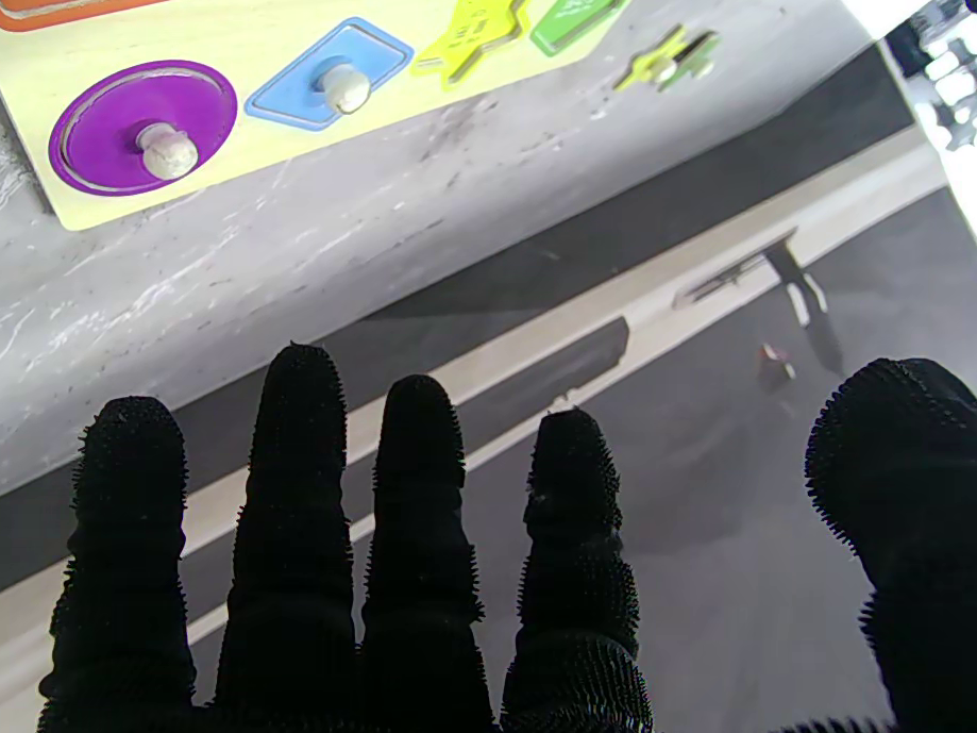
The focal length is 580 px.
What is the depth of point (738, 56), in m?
0.408
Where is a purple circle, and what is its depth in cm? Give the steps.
Position in the image: (174, 93)
Endpoints: (53, 167), (233, 89)
Size in the image = √((233 − 53)² + (167 − 89)²) = 196 px
Real size ≈ 4.9 cm
Distance = focal length × real size / size in the image = 580 × 4.9 / 196 = 14.5 cm
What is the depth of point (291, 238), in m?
0.279
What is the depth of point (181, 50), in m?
0.131
